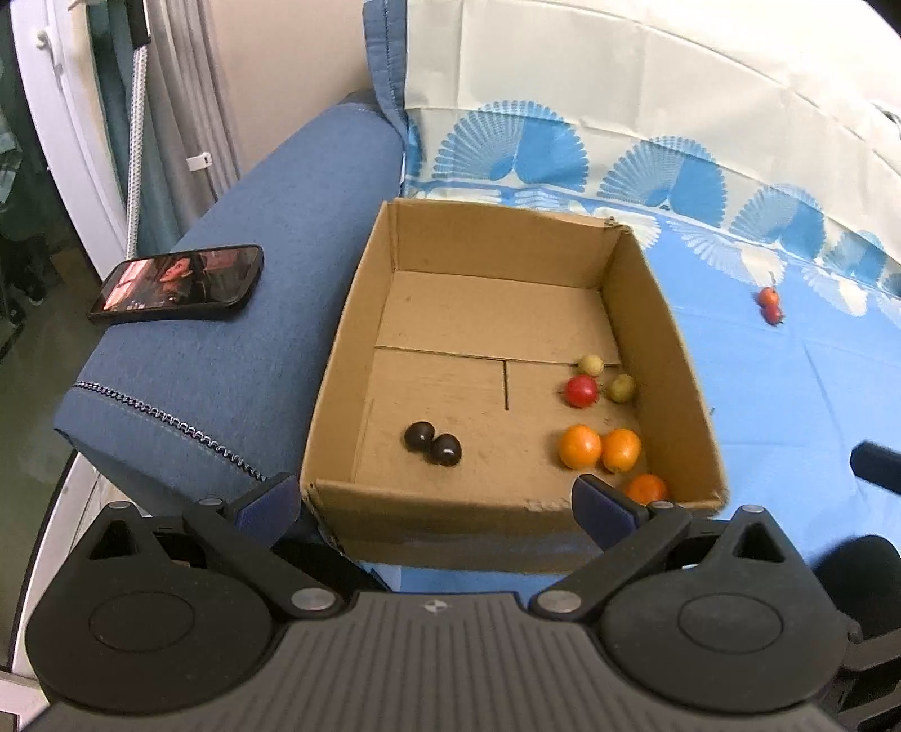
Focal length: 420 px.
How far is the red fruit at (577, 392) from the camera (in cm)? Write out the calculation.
Physical size ≈ 3.3 cm
Edges: (564, 397), (597, 386)
Size in pixels = √((597 - 564)² + (397 - 386)²) = 35 px
Distance from the camera = focal length · physical size / size in pixels = 420 · 3.3 / 35 = 39.6 cm
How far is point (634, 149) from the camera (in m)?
0.584
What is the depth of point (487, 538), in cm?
25.6
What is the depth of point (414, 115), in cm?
59.9
